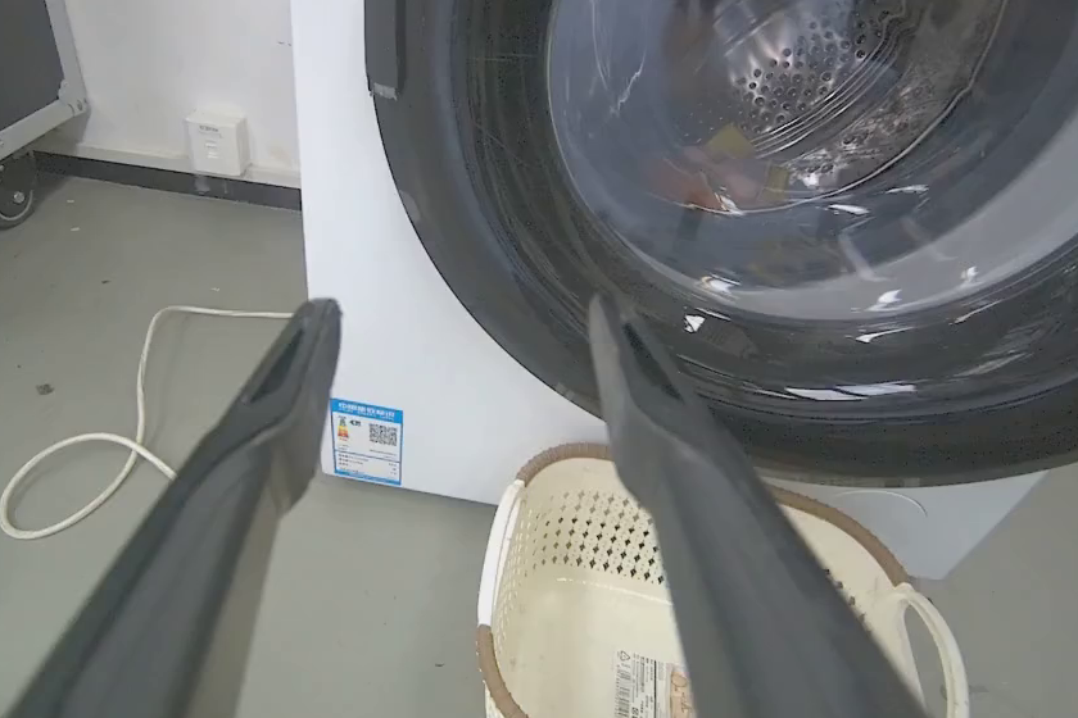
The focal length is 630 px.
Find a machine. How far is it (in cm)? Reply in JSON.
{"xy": [832, 89], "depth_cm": 38.6}
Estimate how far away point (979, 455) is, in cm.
37.7
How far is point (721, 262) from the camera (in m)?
0.435
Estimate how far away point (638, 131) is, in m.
0.415
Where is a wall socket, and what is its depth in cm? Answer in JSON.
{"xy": [216, 127], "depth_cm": 103.4}
